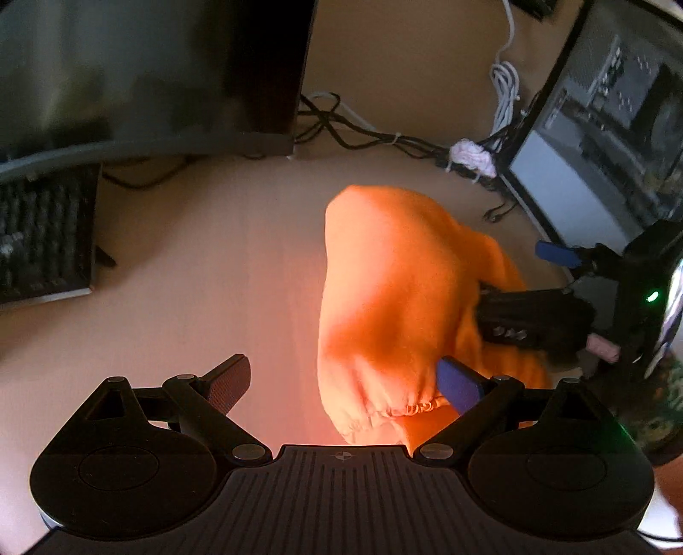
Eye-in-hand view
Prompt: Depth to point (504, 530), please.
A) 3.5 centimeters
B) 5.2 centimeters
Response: A

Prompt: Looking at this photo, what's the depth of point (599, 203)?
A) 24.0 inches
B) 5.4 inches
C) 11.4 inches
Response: C

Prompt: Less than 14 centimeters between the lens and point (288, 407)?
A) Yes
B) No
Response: B

